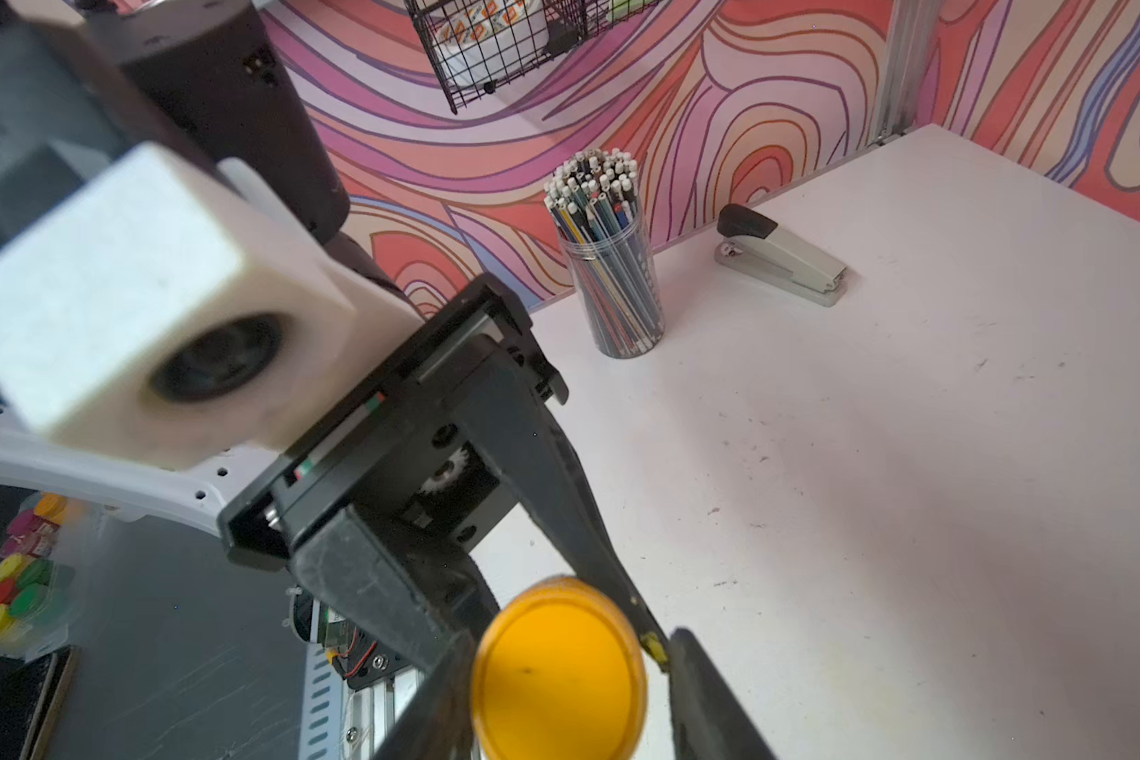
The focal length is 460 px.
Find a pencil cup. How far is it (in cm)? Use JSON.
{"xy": [610, 265], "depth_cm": 43.4}
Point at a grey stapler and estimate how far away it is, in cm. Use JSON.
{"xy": [762, 250], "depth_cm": 50.1}
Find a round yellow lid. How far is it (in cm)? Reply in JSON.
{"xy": [560, 664], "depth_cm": 8.7}
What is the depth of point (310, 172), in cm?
14.9
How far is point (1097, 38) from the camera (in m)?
0.417
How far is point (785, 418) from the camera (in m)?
0.423
